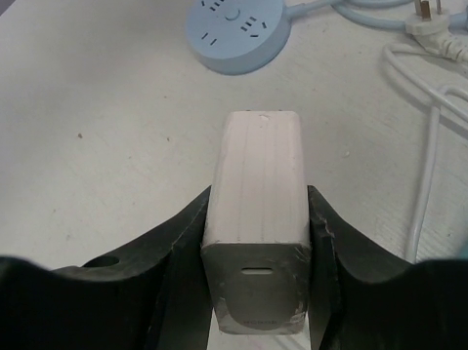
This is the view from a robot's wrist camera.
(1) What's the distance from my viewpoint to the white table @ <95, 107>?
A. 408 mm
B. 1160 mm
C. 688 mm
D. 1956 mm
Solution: A
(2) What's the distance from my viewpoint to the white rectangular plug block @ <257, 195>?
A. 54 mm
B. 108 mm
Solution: B
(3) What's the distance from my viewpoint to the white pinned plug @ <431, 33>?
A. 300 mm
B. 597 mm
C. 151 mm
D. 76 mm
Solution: A
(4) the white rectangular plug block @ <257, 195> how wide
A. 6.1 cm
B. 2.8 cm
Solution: B
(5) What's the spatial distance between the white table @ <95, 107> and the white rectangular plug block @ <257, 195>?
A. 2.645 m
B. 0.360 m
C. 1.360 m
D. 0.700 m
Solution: B
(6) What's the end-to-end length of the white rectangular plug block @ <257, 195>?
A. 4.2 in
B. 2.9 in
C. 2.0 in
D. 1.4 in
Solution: B
